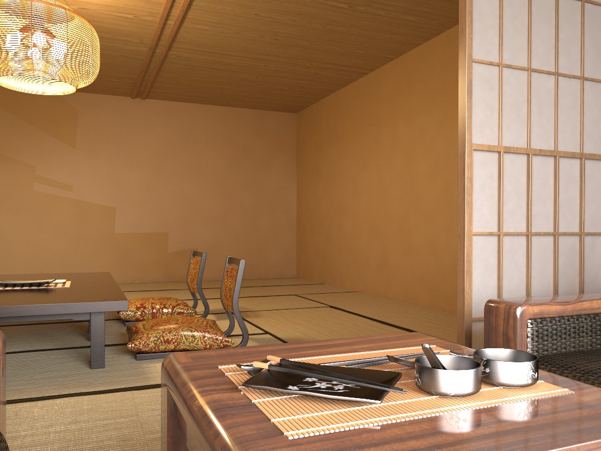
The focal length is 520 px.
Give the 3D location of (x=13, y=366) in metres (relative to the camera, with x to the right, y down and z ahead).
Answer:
(-1.50, 0.68, 2.72)

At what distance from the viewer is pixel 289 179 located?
25.8ft

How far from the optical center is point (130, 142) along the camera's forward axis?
699 centimetres

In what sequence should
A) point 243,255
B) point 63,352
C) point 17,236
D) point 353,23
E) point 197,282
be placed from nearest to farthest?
point 63,352 → point 197,282 → point 353,23 → point 17,236 → point 243,255

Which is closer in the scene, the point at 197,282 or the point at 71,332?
the point at 71,332

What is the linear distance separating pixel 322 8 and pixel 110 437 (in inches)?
141

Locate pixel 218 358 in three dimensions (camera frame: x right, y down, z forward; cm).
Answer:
(-13, 20, 85)

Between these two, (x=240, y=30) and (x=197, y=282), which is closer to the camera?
(x=197, y=282)

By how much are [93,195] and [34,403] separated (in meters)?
5.10

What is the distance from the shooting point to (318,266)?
23.6ft

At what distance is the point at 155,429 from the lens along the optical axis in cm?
186

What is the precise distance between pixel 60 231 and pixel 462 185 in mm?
6099

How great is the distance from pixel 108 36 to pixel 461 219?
421cm

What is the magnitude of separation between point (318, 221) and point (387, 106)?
2.12m

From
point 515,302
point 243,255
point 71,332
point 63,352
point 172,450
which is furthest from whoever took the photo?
point 243,255

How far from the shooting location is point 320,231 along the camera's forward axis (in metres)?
7.12

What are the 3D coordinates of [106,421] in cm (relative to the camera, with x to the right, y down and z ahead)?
(-72, 69, 193)

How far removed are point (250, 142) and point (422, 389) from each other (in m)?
7.20

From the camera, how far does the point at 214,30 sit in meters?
4.65

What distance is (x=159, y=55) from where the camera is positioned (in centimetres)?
529

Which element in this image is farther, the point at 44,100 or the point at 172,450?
the point at 44,100

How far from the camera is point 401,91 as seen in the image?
17.4 ft

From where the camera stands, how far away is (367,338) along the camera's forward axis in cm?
101
